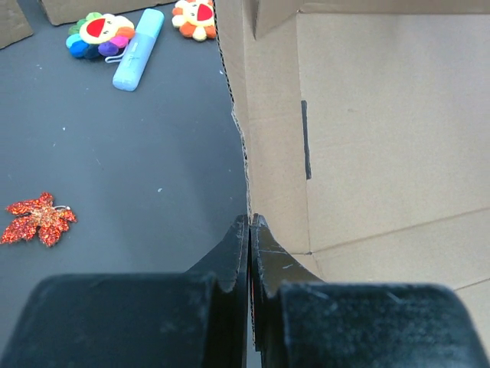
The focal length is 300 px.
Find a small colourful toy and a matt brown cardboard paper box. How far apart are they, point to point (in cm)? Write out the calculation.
Small colourful toy: at (97, 34), depth ≈ 30.7 cm
Matt brown cardboard paper box: at (388, 205), depth ≈ 23.9 cm
Offset in the image plane ≈ 31.9 cm
Depth offset = 30.7 - 23.9 = 6.8 cm
Total distance = √(offset in the image plane² + depth offset²) = √(31.9² + 6.8²) = 32.6 cm
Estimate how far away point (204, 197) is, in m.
0.254
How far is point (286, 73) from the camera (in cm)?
20.0
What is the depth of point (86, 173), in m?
0.248
